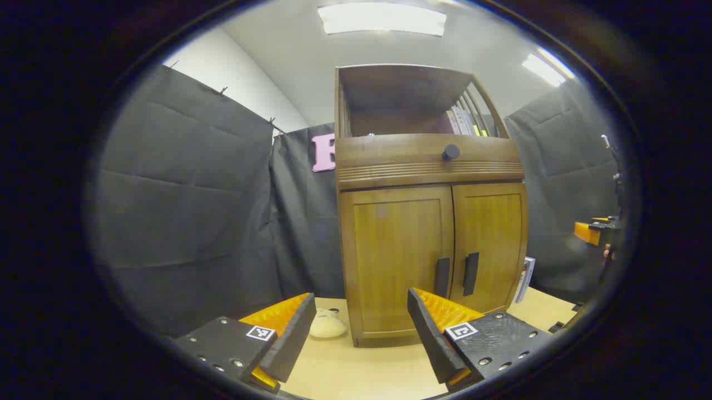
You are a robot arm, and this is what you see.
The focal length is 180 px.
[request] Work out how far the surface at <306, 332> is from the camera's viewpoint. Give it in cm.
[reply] 9 centimetres.
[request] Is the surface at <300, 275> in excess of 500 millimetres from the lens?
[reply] Yes.
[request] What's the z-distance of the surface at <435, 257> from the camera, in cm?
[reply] 35 centimetres.
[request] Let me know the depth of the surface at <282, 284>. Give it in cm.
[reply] 105 centimetres.
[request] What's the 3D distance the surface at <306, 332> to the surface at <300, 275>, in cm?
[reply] 112 centimetres.
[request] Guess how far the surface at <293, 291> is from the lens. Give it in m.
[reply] 1.04 metres.
